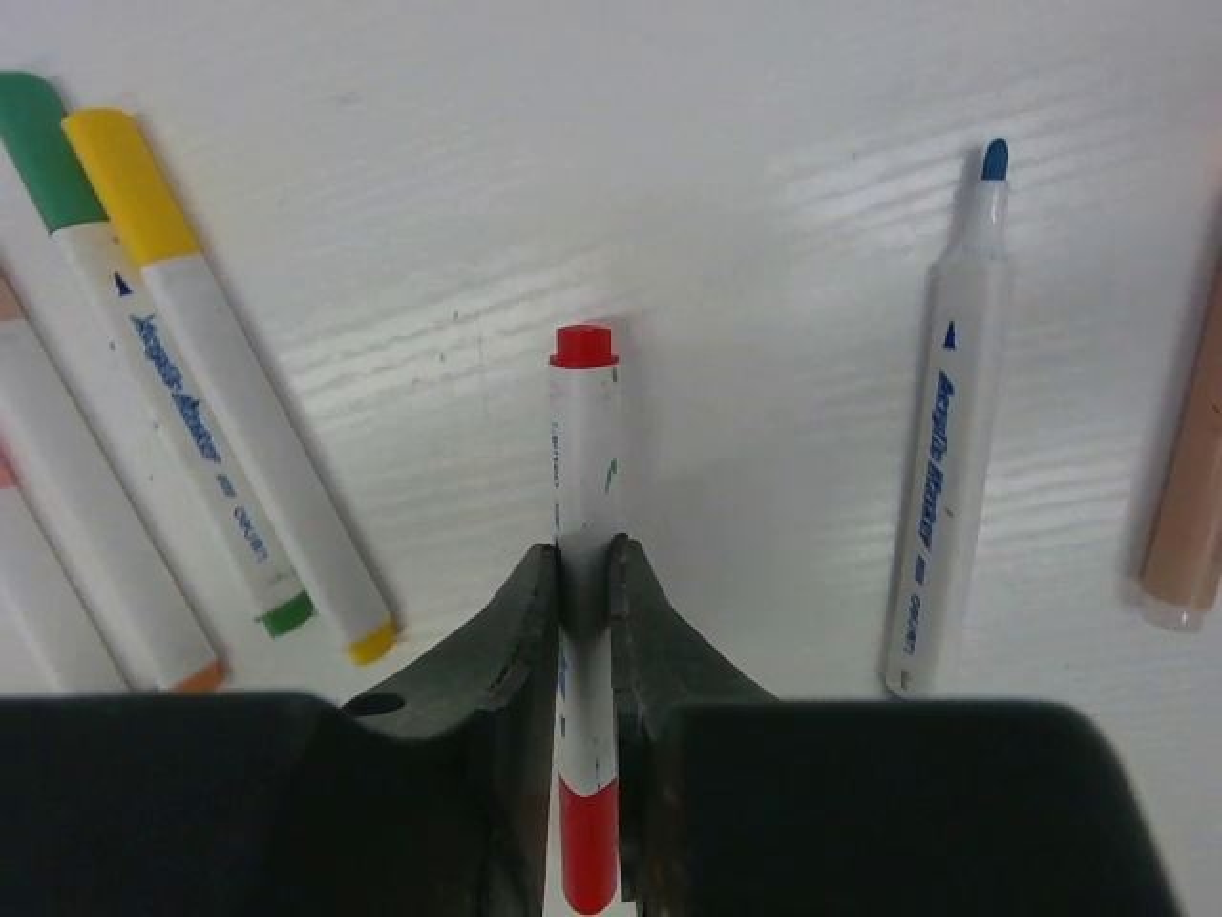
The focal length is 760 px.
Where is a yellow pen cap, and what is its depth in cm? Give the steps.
Position in the image: (107, 142)
Endpoints: (101, 200), (159, 170)
Apparent size = √((159 - 101)² + (200 - 170)²) = 65 px
Actual size ≈ 1.2 cm
Depth = focal length · actual size / apparent size = 760 · 1.2 / 65 = 14.0 cm
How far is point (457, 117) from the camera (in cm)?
14.1
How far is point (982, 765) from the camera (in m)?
0.032
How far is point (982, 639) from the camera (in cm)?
15.5
